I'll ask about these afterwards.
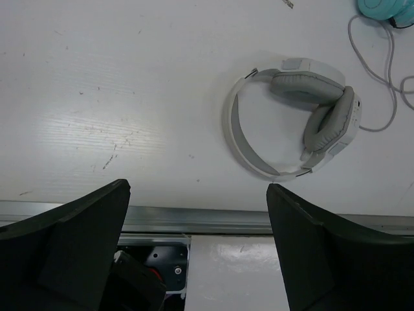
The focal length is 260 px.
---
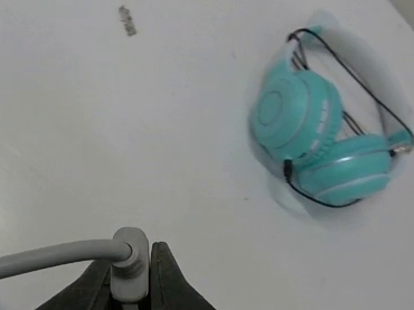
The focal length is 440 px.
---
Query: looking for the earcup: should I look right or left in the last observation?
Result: right
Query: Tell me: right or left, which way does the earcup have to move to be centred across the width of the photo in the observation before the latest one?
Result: left
